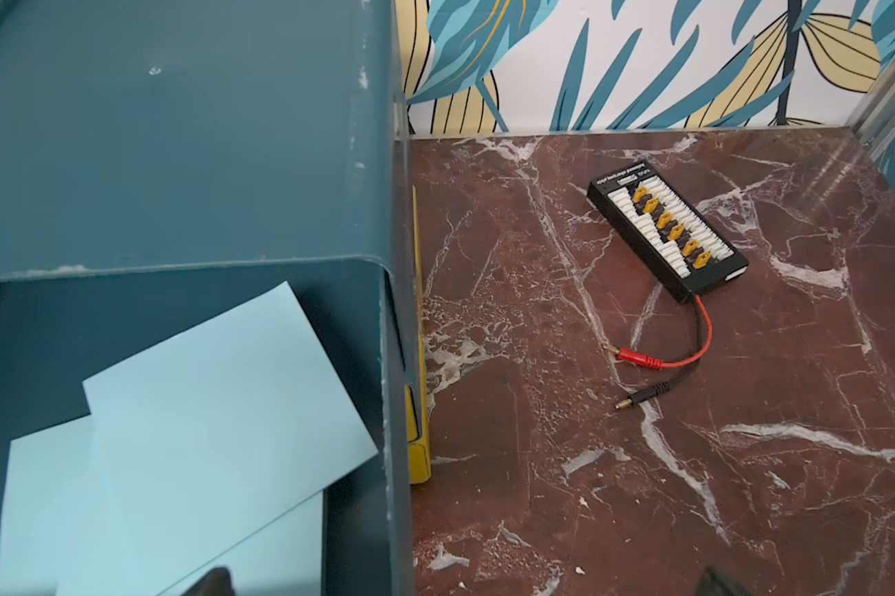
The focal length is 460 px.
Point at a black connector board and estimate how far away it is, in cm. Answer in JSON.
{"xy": [686, 252], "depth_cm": 40.7}
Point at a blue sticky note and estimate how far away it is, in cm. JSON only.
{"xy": [228, 426], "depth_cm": 17.0}
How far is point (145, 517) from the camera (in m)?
0.15
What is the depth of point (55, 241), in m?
0.14
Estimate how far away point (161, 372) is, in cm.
18.0
